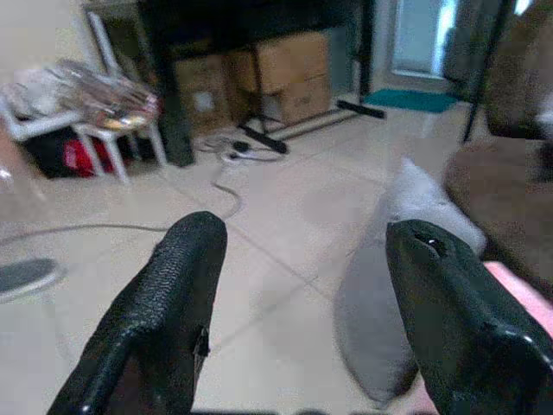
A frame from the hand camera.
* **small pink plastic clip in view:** N.
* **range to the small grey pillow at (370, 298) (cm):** 63.0
